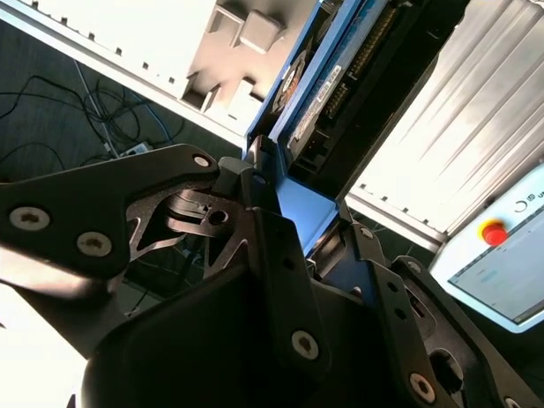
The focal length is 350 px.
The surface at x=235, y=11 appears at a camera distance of 41 cm.
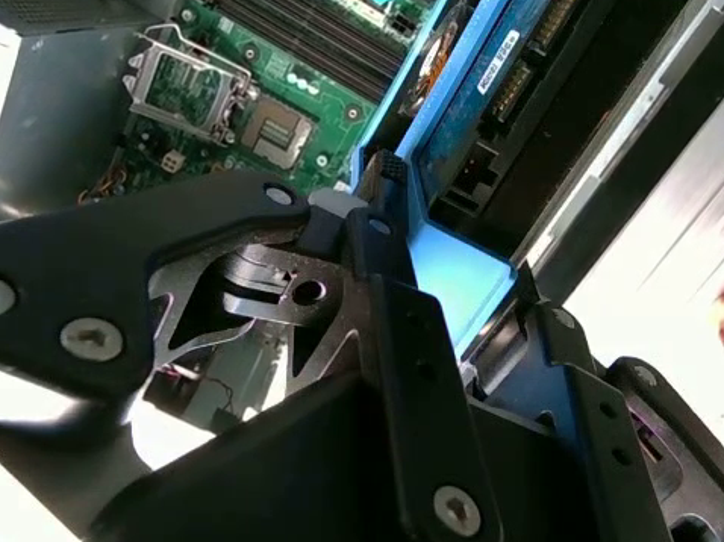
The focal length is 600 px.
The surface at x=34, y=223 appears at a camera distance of 8 cm.
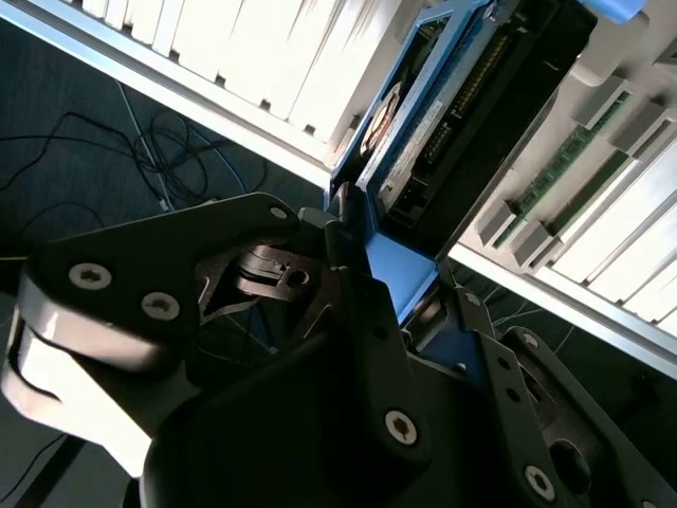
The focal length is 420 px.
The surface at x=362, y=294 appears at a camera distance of 9 cm.
